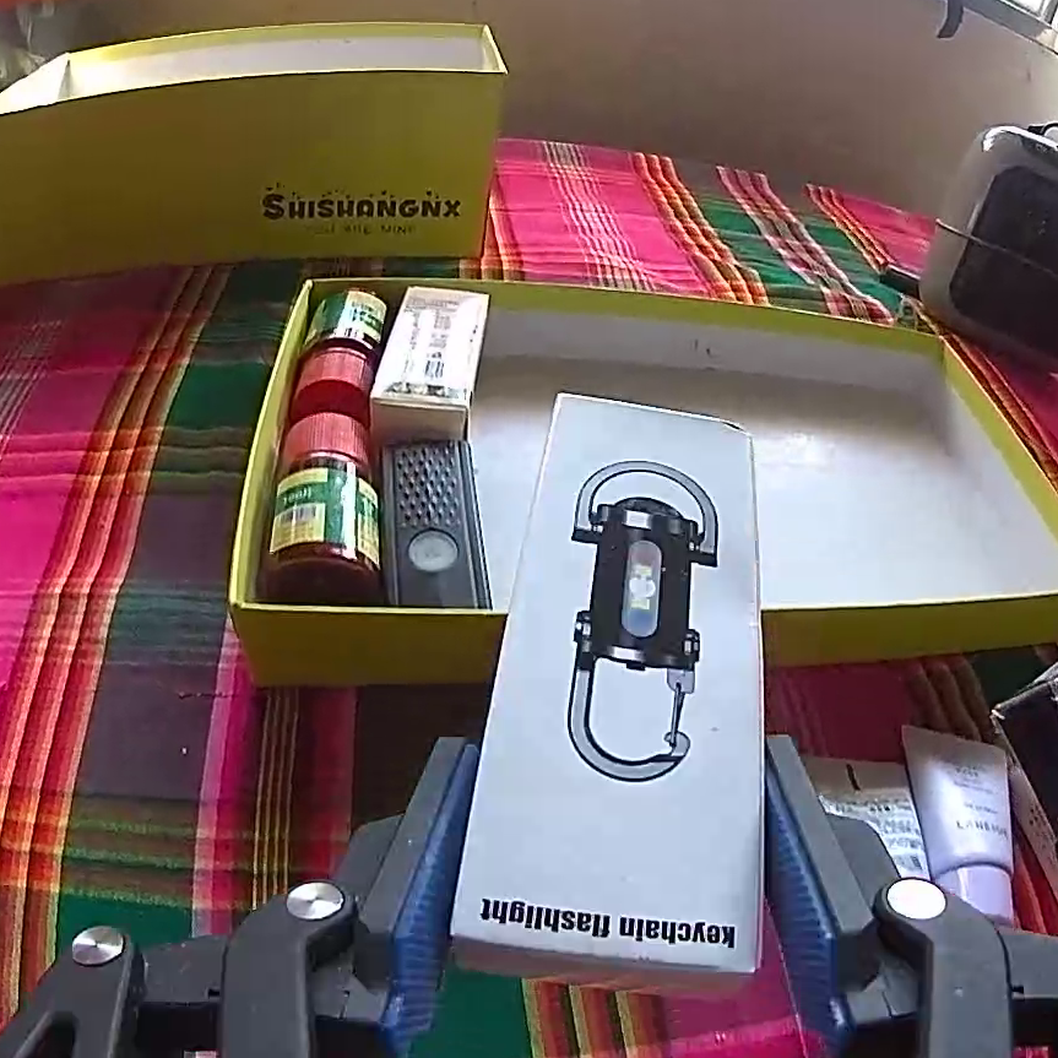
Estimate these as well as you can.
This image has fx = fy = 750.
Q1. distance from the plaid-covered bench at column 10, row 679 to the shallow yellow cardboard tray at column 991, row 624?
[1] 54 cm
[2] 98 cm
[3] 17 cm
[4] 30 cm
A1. [4] 30 cm

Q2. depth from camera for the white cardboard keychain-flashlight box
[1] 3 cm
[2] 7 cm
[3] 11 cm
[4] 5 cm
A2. [3] 11 cm

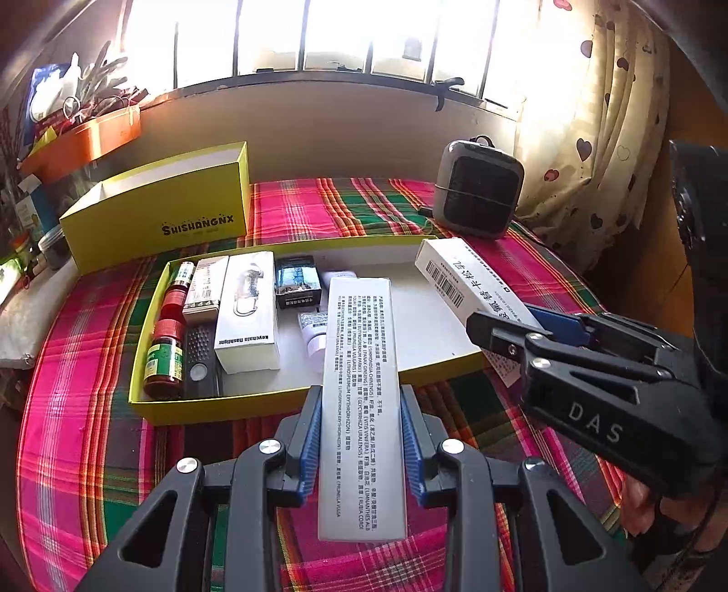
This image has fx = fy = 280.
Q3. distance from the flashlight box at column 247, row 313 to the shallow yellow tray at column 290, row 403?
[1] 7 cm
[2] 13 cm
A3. [1] 7 cm

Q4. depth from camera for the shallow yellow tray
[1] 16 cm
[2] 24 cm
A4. [1] 16 cm

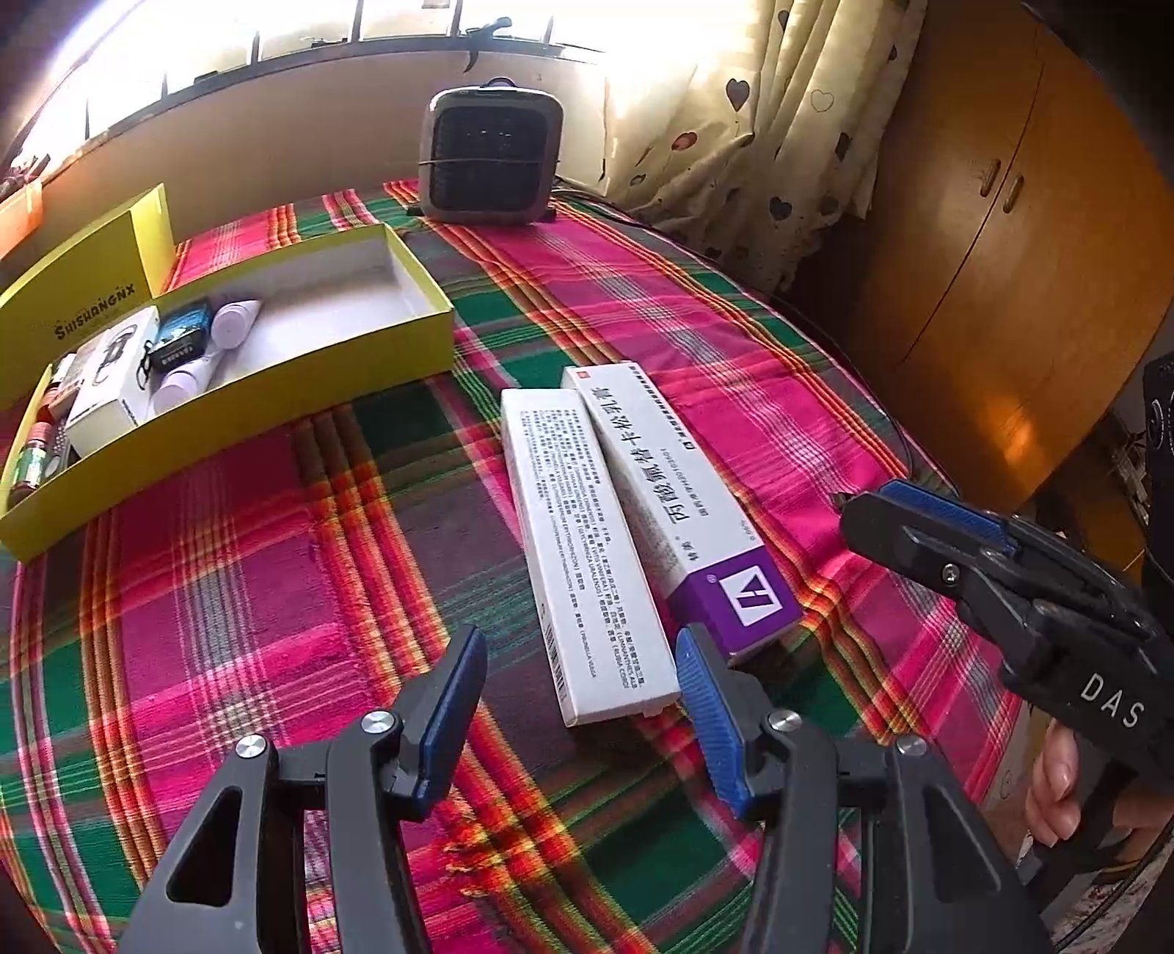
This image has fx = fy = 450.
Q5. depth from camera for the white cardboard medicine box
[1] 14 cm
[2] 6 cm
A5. [1] 14 cm

